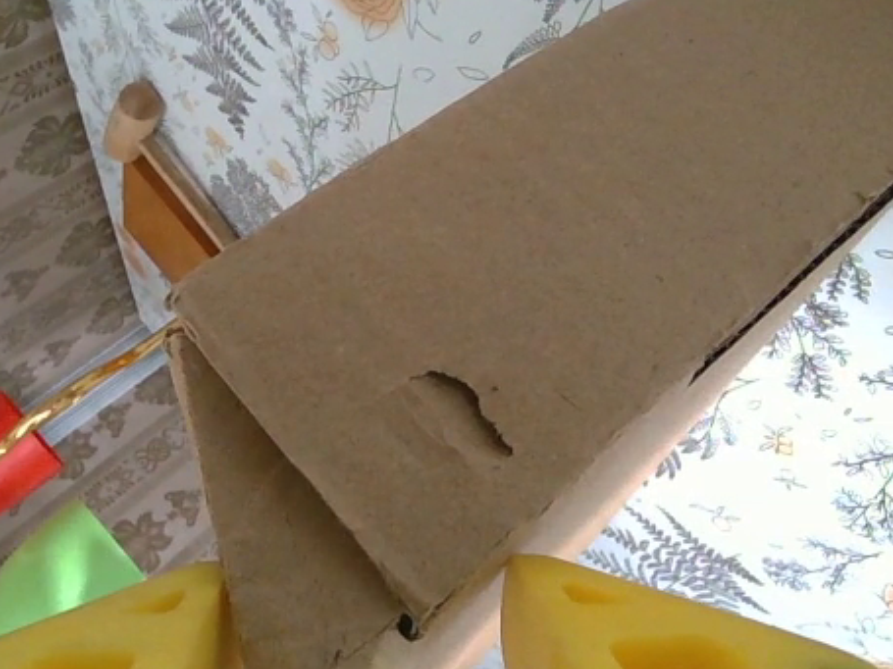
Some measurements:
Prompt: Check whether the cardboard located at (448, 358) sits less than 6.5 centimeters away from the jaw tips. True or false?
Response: true

